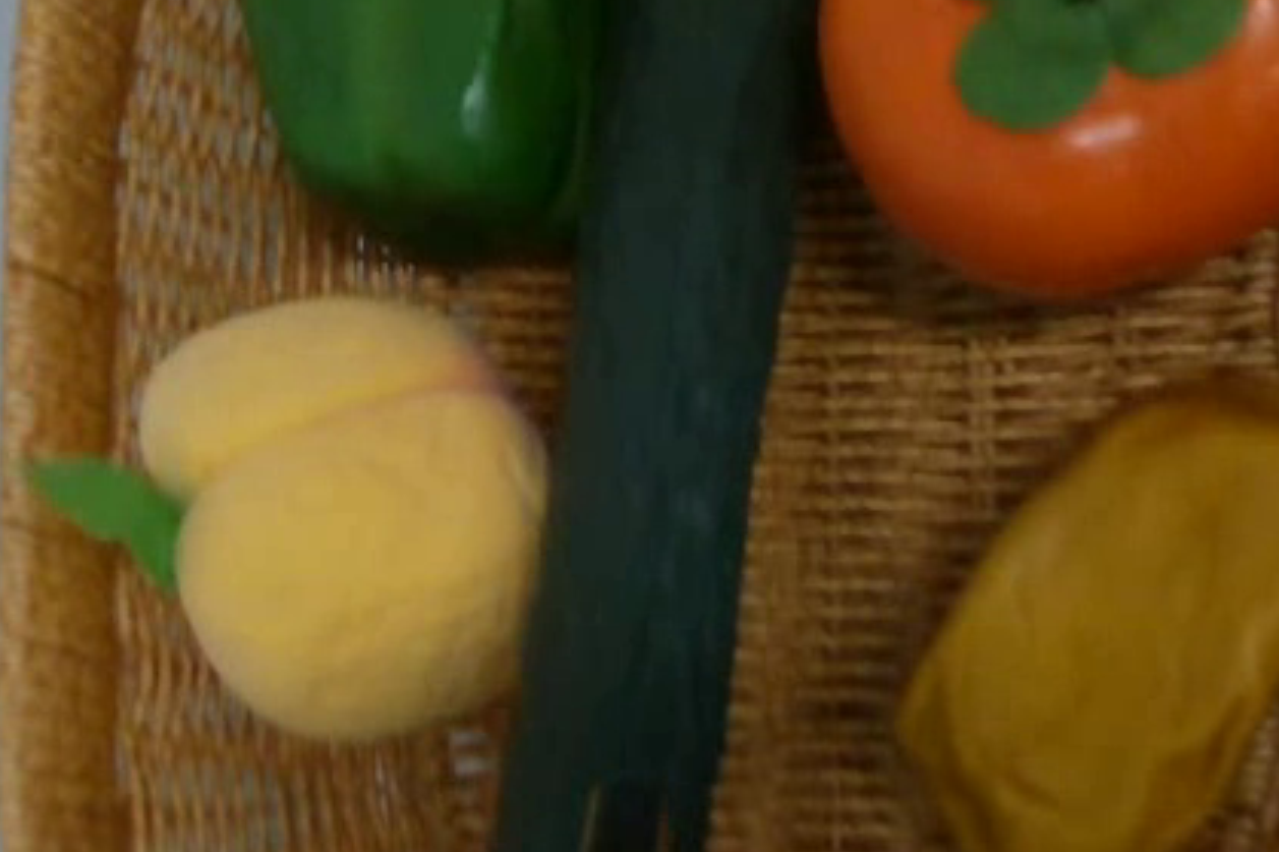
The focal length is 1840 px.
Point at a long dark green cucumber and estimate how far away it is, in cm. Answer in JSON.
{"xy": [660, 474], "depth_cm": 31.2}
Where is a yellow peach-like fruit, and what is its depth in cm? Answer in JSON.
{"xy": [355, 532], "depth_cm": 30.9}
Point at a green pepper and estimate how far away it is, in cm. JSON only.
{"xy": [416, 47], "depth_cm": 32.8}
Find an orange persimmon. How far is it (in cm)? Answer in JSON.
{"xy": [1103, 74], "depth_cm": 27.9}
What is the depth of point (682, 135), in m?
0.326
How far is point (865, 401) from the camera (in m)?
0.359
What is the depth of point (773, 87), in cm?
32.8
